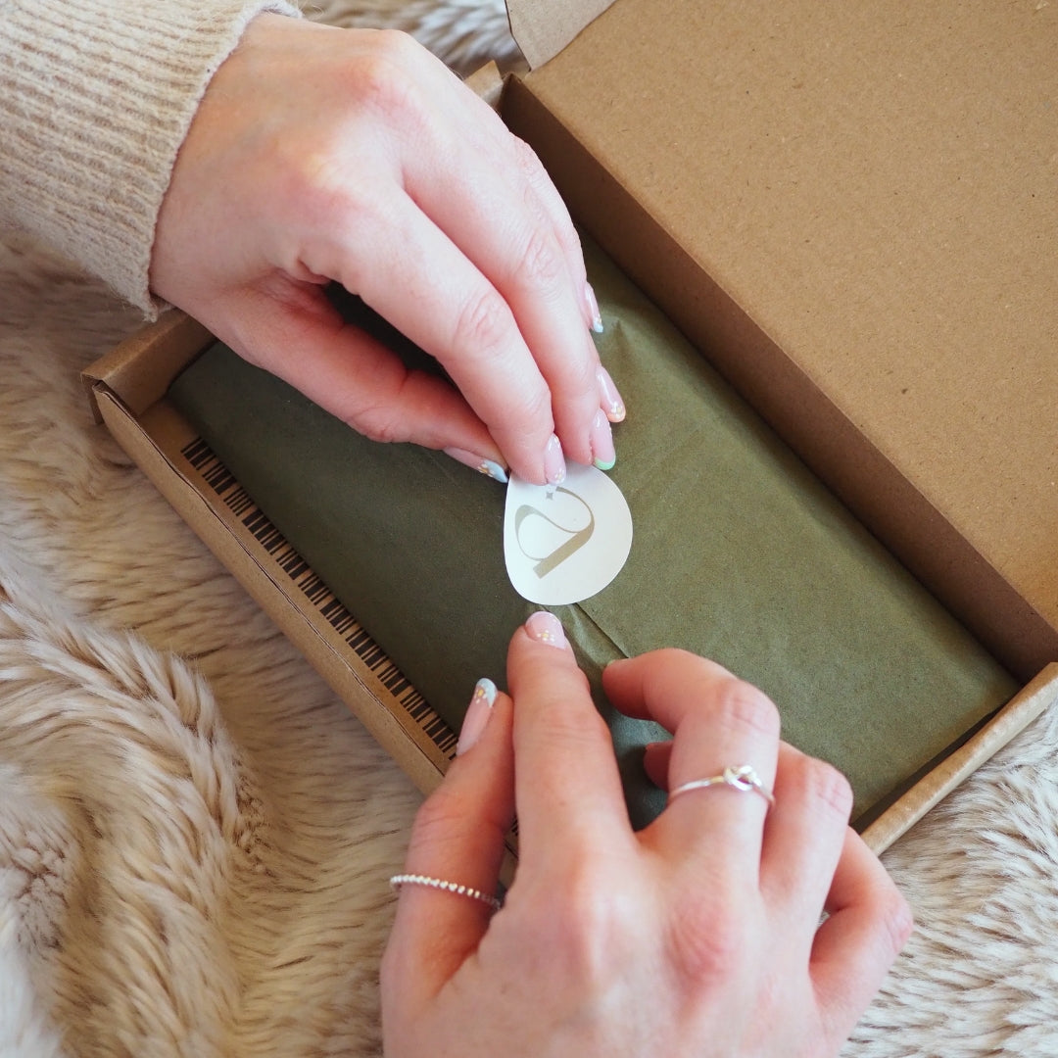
- the silver knot ring @ 731,780 → the white teardrop sticker @ 565,537 length: 0.080 metres
- nearer the camera, the white teardrop sticker @ 565,537 or the silver knot ring @ 731,780: the silver knot ring
- nearer to lens (the point at 156,107 / the point at 81,544): the point at 156,107
- the point at 229,275 depth value: 0.318 metres
- camera range to the point at 226,838: 0.350 metres
